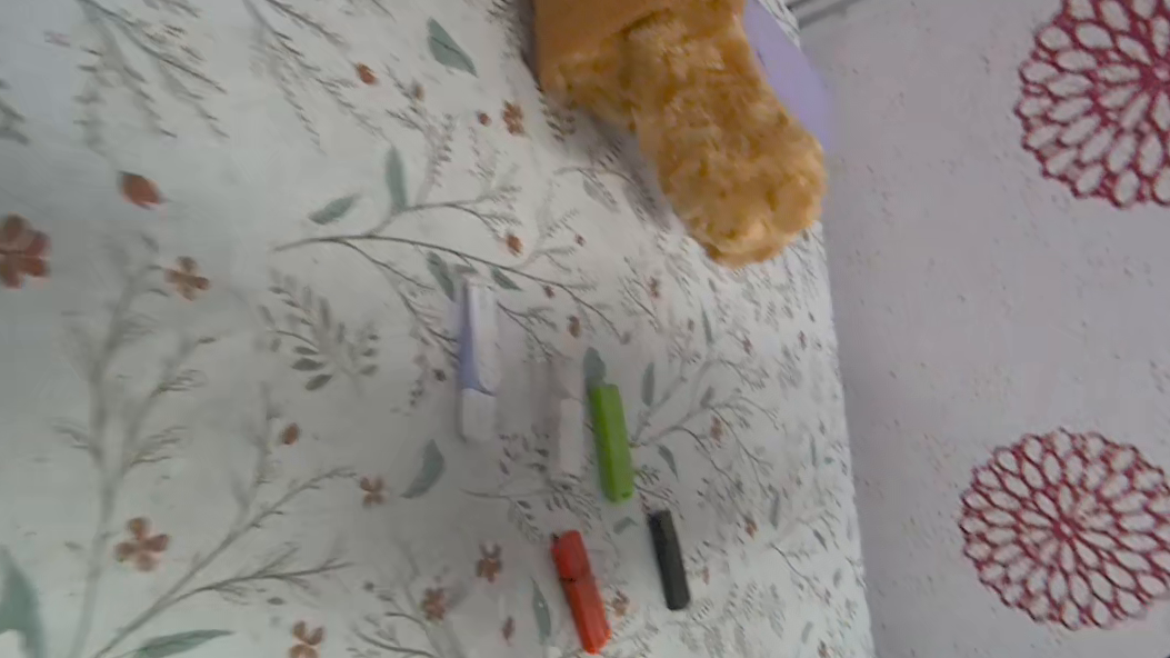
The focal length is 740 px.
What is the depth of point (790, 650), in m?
0.57
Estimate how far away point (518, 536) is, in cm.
34.0
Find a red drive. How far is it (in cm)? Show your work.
Position in the image: (575, 566)
Opposite edges: (563, 533), (599, 651)
Size in pixels = sqrt((599 - 563)^2 + (651 - 533)^2) = 123 px
Actual size ≈ 5.9 cm
Depth = focal length * actual size / size in pixels = 740 * 5.9 / 123 = 35.5 cm
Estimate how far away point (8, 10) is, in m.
0.20
